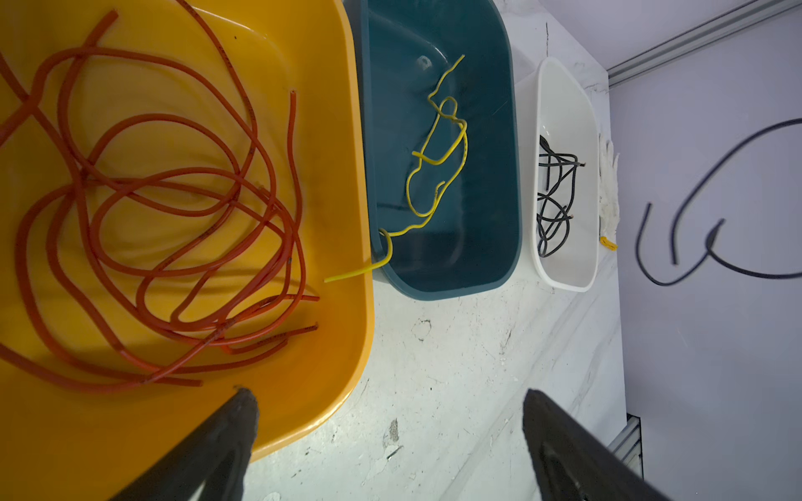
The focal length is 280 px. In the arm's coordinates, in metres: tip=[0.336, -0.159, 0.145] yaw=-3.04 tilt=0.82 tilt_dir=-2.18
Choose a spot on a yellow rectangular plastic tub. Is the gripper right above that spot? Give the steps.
Yellow rectangular plastic tub: pixel (79, 442)
Where the gripper would land: (289, 346)
Gap right in the picture ≈ -0.089 m
Gap up in the picture ≈ -0.020 m
Picture right, in the arm's axes = (cos(yaw), sin(yaw)) = (cos(-3.04), sin(-3.04)) = (-0.995, -0.101)
Picture up, in the arm's axes = (-sin(yaw), cos(yaw)) = (0.101, -0.995)
Move = gap right × picture right + gap up × picture up = -0.089 × (-0.995, -0.101) + (-0.020) × (0.101, -0.995) = (0.087, 0.029) m
New position = tip + move = (0.336, -0.159) + (0.087, 0.029) = (0.423, -0.130) m
Distance to move = √(0.087² + 0.029²) = 0.092 m
Lined up (within 0.02 m)? 0.092 ≥ 0.02, so no
